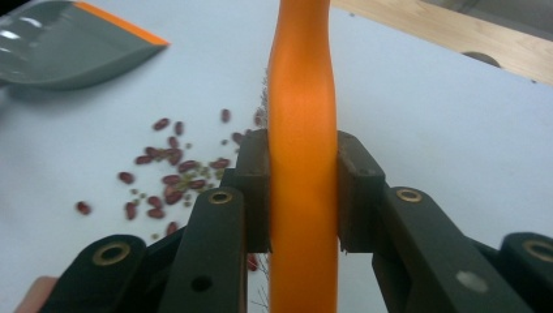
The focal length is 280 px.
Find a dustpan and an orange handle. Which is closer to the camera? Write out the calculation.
Dustpan: pixel (69, 46), depth ≈ 34.4 cm
Orange handle: pixel (301, 104), depth ≈ 7.4 cm
Depths: 7.4 < 34.4
Answer: orange handle
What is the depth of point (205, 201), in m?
0.069
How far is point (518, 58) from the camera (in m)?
0.314
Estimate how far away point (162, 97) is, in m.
0.298
